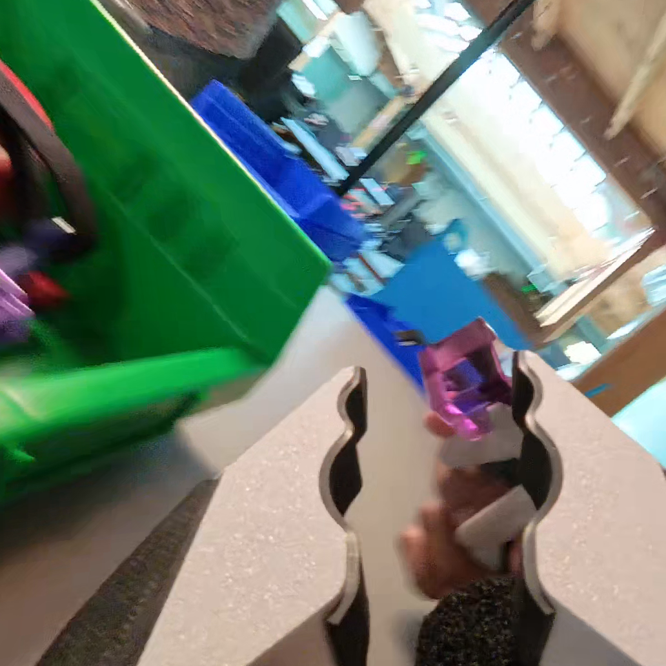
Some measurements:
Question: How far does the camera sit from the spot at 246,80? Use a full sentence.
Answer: The distance between the lens and the spot at 246,80 is 217.3 cm.

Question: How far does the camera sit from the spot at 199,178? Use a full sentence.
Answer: The distance between the lens and the spot at 199,178 is 26.4 cm.

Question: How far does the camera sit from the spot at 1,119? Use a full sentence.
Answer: The distance between the lens and the spot at 1,119 is 21.6 cm.

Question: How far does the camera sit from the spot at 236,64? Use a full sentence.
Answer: The distance between the lens and the spot at 236,64 is 133.8 cm.

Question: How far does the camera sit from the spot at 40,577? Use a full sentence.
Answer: The distance between the lens and the spot at 40,577 is 16.1 cm.

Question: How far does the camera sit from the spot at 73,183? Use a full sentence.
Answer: The distance between the lens and the spot at 73,183 is 22.9 cm.

